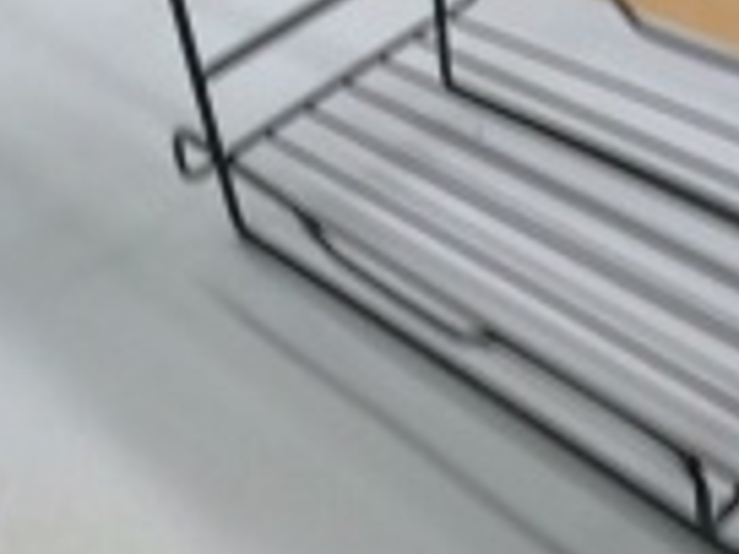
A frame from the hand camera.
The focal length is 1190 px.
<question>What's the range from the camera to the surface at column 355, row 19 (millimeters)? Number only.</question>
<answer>491</answer>
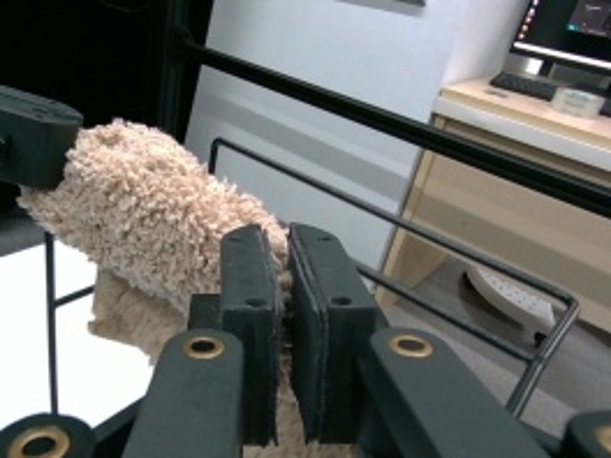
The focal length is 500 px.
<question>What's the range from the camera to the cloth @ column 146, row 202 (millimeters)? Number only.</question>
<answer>152</answer>
